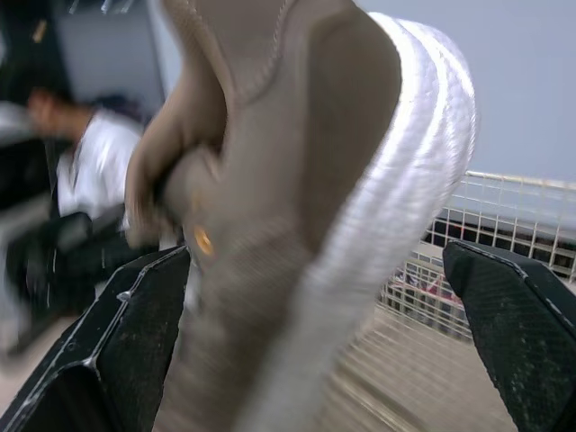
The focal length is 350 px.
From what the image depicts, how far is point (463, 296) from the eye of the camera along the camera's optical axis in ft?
0.307

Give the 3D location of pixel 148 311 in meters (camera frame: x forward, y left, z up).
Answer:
(0.073, 0.029, -0.019)

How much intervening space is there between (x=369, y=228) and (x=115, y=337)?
6.3 cm

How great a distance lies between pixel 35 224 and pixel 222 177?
109 millimetres

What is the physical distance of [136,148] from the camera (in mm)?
124

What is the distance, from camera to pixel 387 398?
0.340 m

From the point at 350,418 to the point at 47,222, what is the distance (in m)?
0.300

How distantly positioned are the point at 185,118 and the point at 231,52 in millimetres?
34

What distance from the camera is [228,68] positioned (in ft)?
0.275

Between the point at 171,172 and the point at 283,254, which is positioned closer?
the point at 283,254

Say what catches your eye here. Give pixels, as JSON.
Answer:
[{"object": "person", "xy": [81, 172]}]

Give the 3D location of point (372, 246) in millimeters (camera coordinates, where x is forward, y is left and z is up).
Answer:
(94, -22, -7)

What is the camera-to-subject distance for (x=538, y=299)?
0.216 feet

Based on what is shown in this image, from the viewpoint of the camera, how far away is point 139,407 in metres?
0.068

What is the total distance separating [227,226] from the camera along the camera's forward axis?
0.293 ft

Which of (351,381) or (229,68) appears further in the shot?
(351,381)

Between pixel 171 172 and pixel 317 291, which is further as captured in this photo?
pixel 171 172

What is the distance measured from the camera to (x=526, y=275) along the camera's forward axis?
7.1 centimetres
